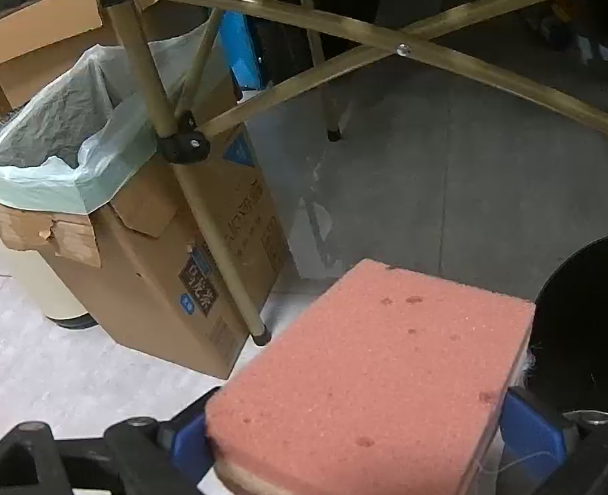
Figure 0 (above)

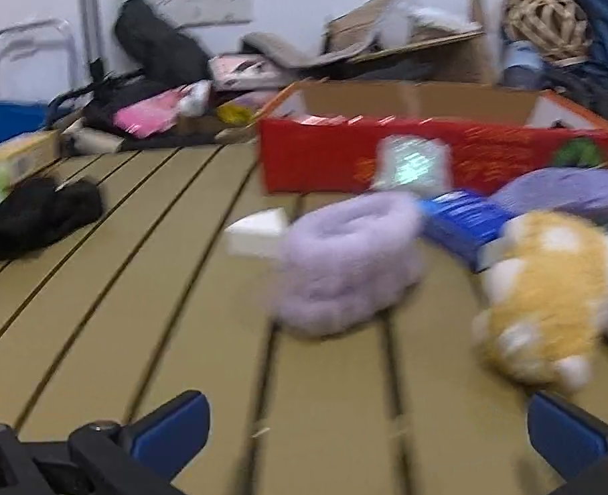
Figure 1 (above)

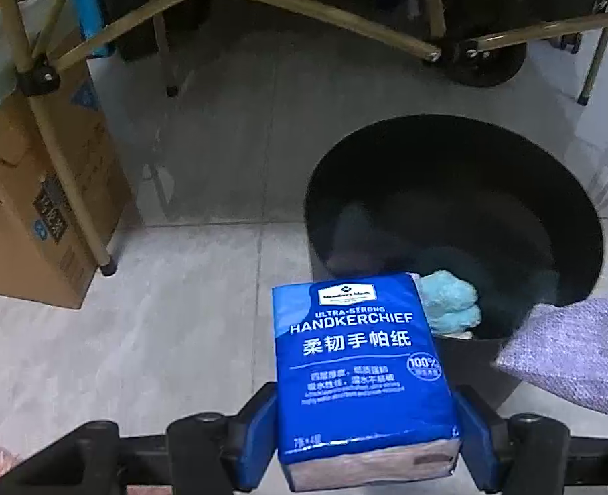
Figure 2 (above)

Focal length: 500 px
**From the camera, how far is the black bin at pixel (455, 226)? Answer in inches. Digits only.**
19.3

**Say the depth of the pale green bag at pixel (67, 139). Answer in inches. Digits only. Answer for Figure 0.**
22.1

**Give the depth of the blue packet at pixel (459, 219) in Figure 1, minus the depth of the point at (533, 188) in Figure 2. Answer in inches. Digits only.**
-2.7

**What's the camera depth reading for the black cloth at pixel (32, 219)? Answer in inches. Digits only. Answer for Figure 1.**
14.7

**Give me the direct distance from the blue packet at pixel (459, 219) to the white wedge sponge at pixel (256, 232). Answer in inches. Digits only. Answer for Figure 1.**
5.5

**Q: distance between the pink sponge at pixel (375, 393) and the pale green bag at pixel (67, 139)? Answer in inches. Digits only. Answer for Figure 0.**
22.2

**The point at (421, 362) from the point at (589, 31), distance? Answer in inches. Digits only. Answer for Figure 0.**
48.3

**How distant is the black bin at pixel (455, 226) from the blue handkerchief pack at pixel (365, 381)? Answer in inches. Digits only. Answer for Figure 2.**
15.0

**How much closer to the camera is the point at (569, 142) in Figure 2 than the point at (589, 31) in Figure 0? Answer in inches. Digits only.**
7.6

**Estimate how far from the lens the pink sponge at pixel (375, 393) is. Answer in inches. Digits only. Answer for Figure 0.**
4.9

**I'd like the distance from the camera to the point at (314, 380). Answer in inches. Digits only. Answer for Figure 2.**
5.6

